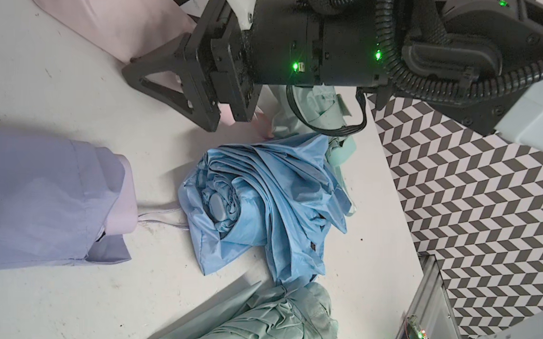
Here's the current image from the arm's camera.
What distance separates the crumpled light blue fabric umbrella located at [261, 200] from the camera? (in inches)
Maybe 11.2 in.
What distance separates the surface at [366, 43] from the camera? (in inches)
Maybe 9.1 in.
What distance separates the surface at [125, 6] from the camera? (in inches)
Maybe 9.7 in.
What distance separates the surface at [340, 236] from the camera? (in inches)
Maybe 18.2 in.
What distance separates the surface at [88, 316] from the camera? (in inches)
Maybe 8.1 in.
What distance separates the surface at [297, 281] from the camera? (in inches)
Maybe 13.3 in.
